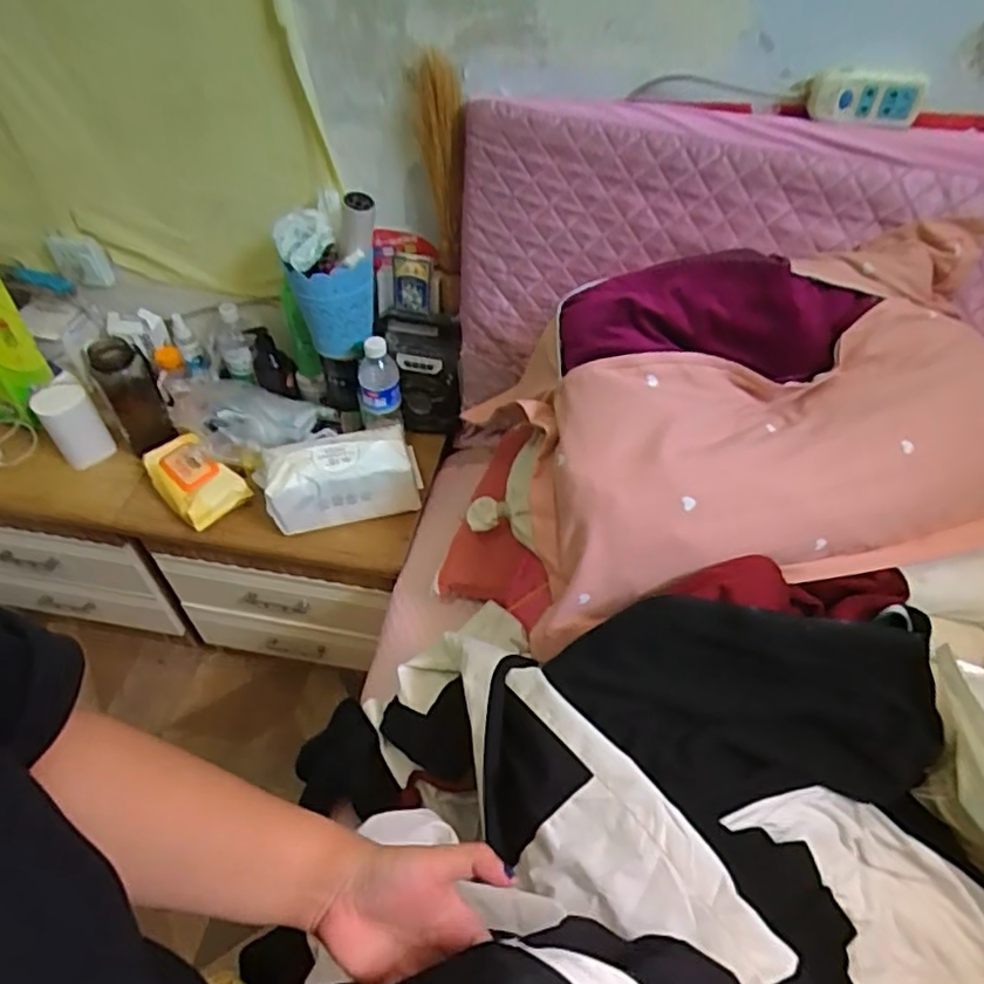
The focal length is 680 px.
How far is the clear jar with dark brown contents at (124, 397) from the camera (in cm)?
111.4
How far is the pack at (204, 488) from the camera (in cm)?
110.0
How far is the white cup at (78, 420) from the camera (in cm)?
113.8
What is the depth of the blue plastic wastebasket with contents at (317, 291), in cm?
105.9
